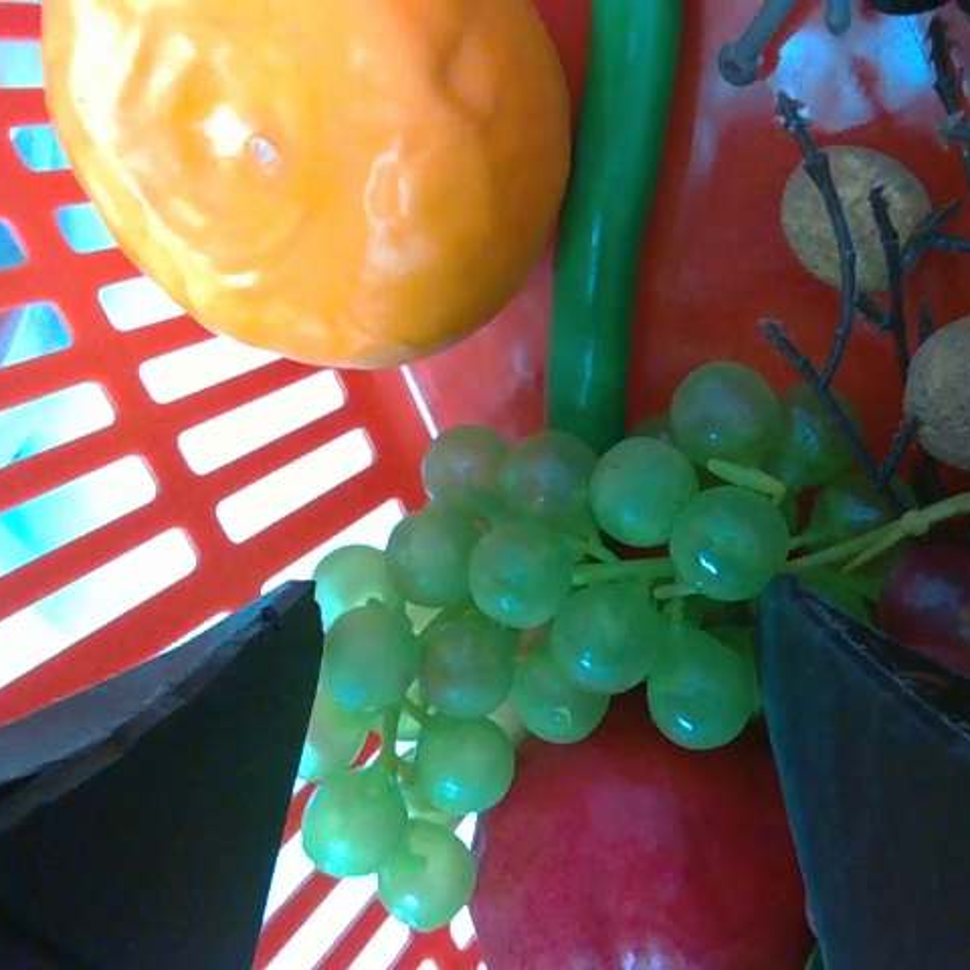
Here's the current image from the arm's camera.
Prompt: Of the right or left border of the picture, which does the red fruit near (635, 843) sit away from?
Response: left

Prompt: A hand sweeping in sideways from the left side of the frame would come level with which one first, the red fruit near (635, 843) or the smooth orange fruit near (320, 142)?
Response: the smooth orange fruit

